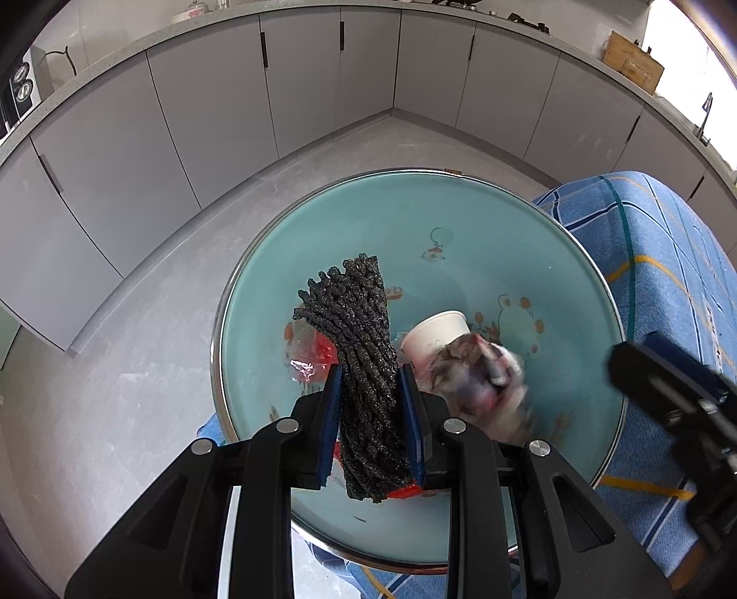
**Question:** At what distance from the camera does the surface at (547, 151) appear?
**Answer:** 1046 millimeters.

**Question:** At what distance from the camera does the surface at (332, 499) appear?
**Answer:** 110 millimeters.

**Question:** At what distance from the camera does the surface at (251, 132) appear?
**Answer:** 857 millimeters.

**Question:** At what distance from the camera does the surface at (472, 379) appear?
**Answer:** 173 millimeters.

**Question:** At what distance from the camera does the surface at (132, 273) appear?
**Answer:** 769 millimeters.

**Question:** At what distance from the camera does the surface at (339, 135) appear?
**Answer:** 1273 millimeters.

